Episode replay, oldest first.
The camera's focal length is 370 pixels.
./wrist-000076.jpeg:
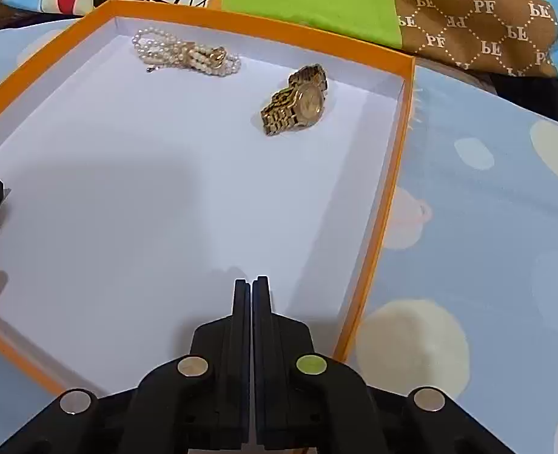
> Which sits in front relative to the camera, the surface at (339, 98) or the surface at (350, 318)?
The surface at (350, 318).
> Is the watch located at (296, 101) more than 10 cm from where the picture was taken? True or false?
True.
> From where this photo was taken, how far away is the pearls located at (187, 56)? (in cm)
Approximately 20.3 cm.
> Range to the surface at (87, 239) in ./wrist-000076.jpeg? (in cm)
Approximately 14.8 cm.
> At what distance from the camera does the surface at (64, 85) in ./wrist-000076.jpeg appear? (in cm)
Approximately 20.0 cm.
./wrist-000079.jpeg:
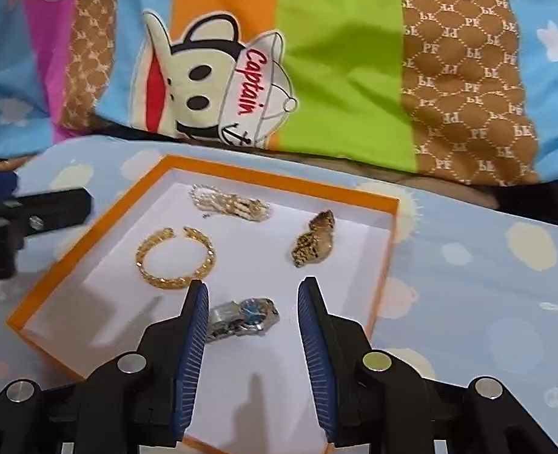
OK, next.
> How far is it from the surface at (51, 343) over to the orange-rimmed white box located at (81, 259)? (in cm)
Approximately 6.8 cm.
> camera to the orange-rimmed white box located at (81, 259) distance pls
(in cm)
Approximately 25.2 cm.
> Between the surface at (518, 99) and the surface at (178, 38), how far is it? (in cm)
Approximately 39.5 cm.
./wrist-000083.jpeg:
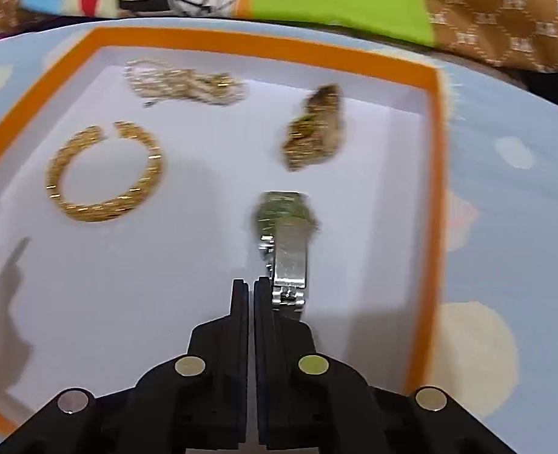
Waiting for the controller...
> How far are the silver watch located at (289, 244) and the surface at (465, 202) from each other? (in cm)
Approximately 8.6 cm.
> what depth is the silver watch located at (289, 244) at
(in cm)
Approximately 13.8 cm.
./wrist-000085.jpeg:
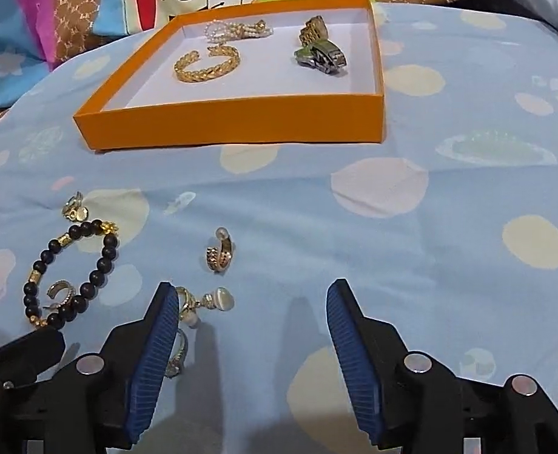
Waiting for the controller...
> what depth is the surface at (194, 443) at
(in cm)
Approximately 11.9 cm.
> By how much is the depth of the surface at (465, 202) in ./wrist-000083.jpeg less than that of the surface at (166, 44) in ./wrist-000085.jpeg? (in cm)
18.2 cm.
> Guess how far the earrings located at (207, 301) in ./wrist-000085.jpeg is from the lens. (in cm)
Approximately 15.5 cm.
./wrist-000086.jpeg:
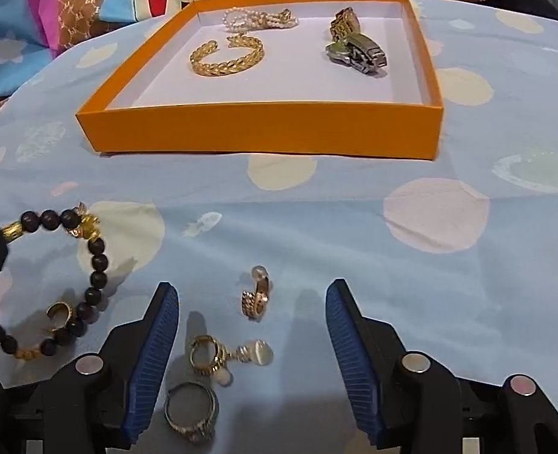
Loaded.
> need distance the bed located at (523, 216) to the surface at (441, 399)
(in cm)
Approximately 11.8 cm.
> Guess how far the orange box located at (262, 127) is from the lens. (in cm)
Approximately 18.2 cm.
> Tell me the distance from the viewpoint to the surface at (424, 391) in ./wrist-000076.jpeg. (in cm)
Approximately 7.1 cm.
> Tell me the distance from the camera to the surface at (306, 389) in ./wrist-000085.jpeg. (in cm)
Approximately 12.8 cm.
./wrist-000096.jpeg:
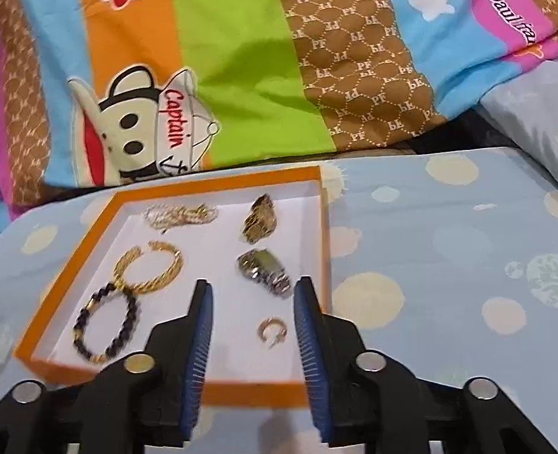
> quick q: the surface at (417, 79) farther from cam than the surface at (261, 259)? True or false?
True.
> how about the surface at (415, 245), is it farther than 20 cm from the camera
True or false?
True.
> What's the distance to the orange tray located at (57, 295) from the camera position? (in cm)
Approximately 25.9 cm.
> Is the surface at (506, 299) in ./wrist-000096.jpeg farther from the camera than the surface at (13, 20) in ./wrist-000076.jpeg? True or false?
False.
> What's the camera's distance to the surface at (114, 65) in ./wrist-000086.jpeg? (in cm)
Approximately 31.7 cm.
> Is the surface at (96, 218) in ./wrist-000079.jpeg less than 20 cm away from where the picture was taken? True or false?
False.
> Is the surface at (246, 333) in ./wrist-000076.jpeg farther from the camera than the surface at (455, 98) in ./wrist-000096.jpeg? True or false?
False.
